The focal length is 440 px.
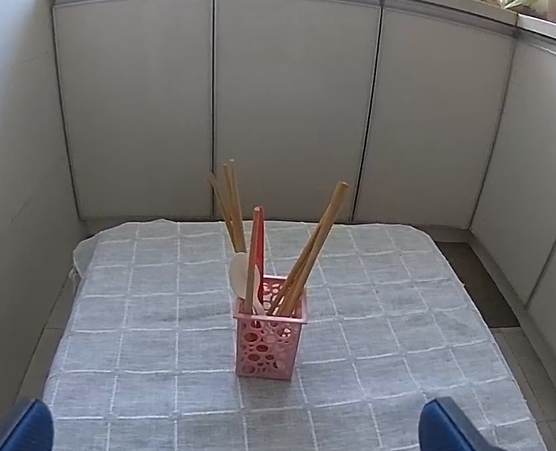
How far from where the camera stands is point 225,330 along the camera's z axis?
0.524 metres

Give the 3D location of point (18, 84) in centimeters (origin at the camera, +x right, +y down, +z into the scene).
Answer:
(-52.3, -31.2, 76.3)

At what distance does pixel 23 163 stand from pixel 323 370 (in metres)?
0.739

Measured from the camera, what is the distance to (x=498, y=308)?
1.101 m

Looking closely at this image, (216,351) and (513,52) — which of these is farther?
(513,52)

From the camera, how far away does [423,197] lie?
1309 millimetres

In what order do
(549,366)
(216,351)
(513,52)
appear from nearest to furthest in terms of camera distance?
(216,351) → (549,366) → (513,52)

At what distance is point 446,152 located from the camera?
48.61 inches

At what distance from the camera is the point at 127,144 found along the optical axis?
1.121 meters

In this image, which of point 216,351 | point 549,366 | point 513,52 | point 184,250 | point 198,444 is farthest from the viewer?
point 513,52

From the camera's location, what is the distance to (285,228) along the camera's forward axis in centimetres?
74.2

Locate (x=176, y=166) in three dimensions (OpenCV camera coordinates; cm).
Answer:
(-27.5, -16.5, 117.7)

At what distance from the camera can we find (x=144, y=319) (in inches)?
20.73

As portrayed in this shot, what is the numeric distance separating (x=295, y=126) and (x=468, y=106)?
0.511 metres

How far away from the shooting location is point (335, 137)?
3.900 ft

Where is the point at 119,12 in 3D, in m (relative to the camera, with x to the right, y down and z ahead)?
(-0.367, -0.531, 0.931)

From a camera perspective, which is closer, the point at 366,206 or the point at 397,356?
the point at 397,356

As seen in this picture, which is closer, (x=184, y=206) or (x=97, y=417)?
(x=97, y=417)

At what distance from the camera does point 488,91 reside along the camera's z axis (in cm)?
113.6

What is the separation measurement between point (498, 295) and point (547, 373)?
29.1 centimetres

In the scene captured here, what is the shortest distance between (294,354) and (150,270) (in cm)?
27.3

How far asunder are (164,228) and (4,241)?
0.335 m

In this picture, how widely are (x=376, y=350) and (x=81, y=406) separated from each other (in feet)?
1.151
